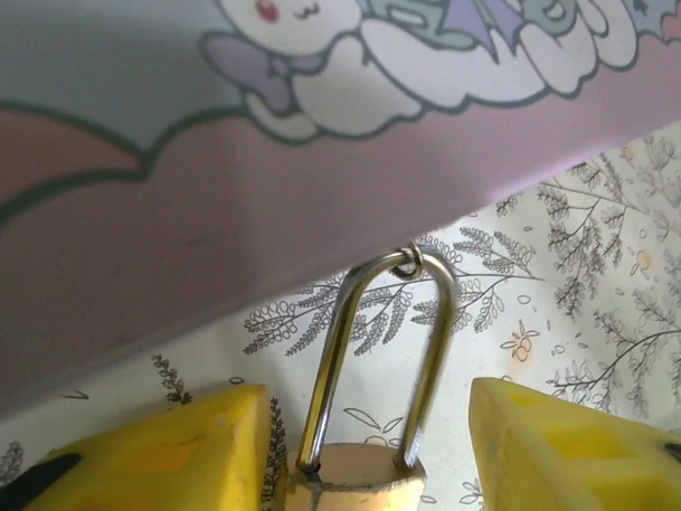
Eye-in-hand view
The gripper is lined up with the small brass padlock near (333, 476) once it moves 0.3 in to the left and 0.4 in down.
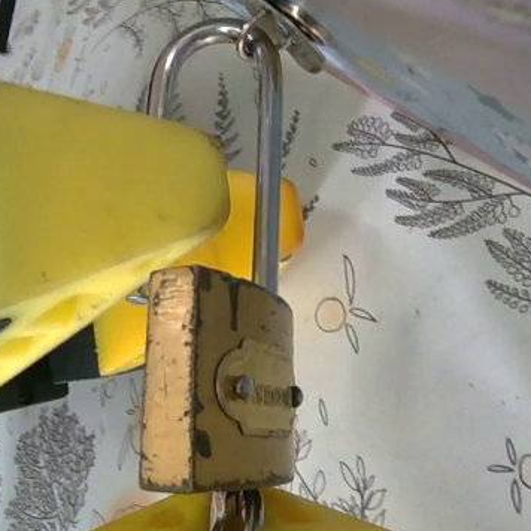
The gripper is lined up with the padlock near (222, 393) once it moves 0.0 in to the left and 1.2 in up.
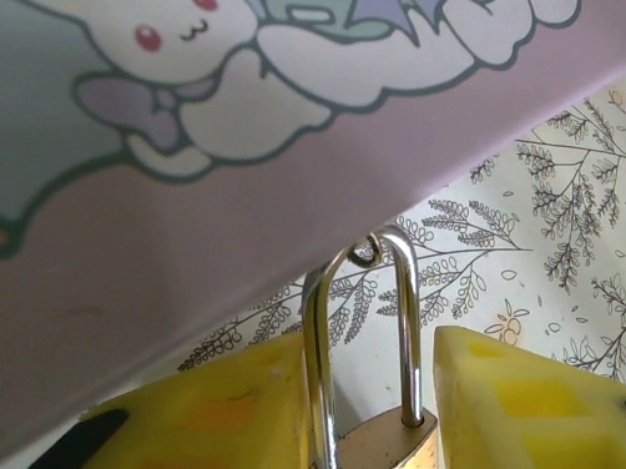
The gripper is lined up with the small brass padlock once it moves 0.2 in to the right and 0.7 in down.
